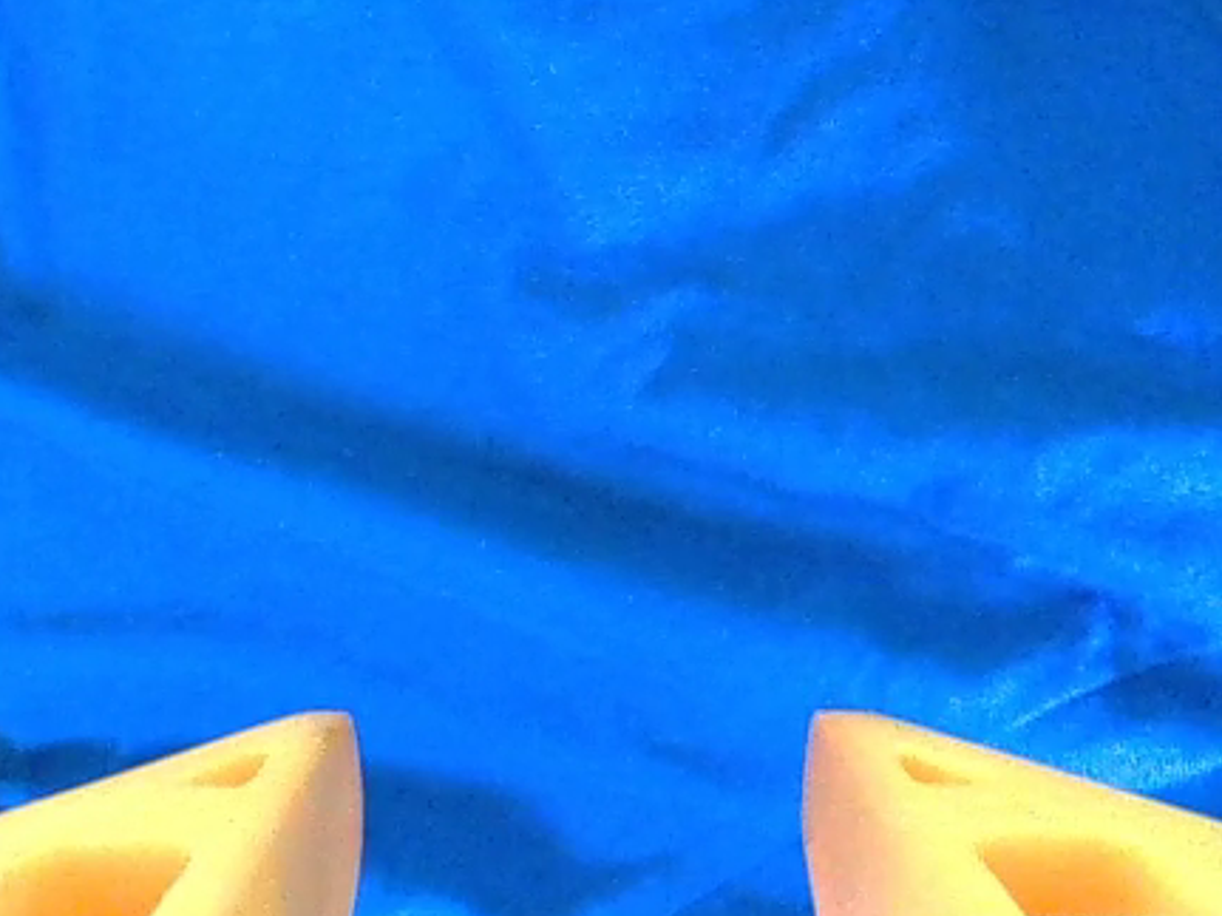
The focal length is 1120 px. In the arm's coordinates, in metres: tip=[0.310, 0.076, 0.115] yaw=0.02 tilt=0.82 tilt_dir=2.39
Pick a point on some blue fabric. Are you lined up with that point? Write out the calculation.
Blue fabric: at (579, 222)
Going straight down, the gripper lands at: (971, 618)
Gap right in the image ≈ -0.072 m
Gap up in the image ≈ 0.070 m
Image right, in the arm's axes = (cos(yaw), sin(yaw)) = (cos(0.02), sin(0.02)) = (1.000, 0.020)
Image up, in the arm's axes = (-sin(yaw), cos(yaw)) = (-0.020, 1.000)
Move = gap right * image right + gap up * image up = -0.072 * (1.000, 0.020) + 0.070 * (-0.020, 1.000) = (-0.073, 0.069) m
Target = tip + move = (0.310, 0.076) + (-0.073, 0.069) = (0.237, 0.145) m
Length of the move = sqrt((-0.073)^2 + 0.069^2) = 0.100 m
Lined up (within 0.02 m)? 0.100 >= 0.02, so no
